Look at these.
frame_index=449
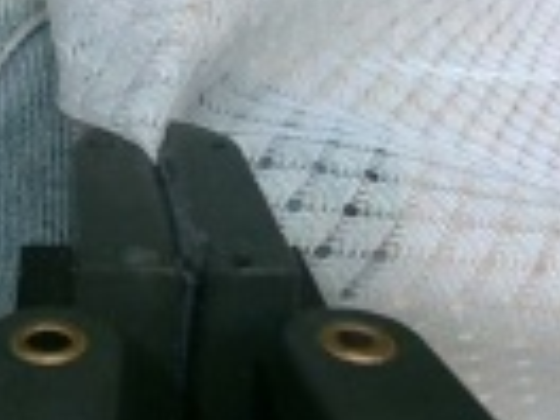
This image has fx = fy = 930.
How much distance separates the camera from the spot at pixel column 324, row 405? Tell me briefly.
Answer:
6.8 centimetres, roughly.
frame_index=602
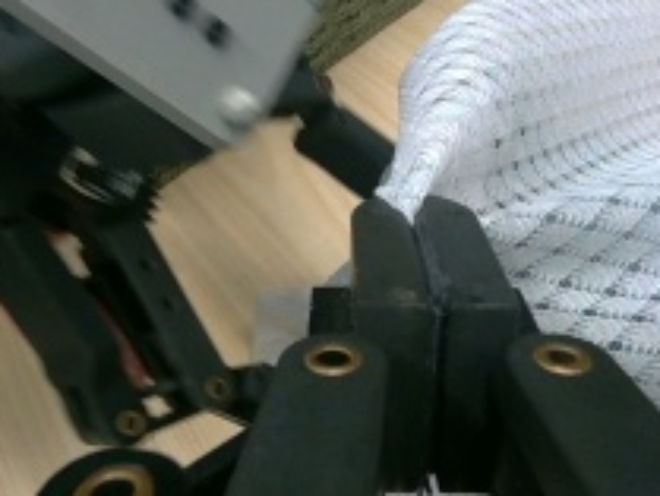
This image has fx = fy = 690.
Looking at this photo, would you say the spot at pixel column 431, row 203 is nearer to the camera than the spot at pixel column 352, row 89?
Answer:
yes
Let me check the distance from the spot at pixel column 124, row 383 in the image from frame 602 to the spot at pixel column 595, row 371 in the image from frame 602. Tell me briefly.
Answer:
Somewhere around 12.2 centimetres.
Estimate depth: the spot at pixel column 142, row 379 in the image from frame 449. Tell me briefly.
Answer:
Roughly 8.2 centimetres from the viewpoint.
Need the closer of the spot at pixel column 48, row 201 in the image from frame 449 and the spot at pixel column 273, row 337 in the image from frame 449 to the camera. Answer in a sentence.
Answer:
The spot at pixel column 273, row 337 in the image from frame 449 is closer to the camera.
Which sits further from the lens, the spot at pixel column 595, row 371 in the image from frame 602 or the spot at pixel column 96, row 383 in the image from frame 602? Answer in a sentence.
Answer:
The spot at pixel column 96, row 383 in the image from frame 602 lies farther out.
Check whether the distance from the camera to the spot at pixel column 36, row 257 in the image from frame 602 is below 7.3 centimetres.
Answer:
no
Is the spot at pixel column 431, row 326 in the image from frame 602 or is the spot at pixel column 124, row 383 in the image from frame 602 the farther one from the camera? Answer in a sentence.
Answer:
The spot at pixel column 124, row 383 in the image from frame 602, it's more distant.
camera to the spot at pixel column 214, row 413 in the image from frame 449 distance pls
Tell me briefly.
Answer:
8.4 centimetres or so.
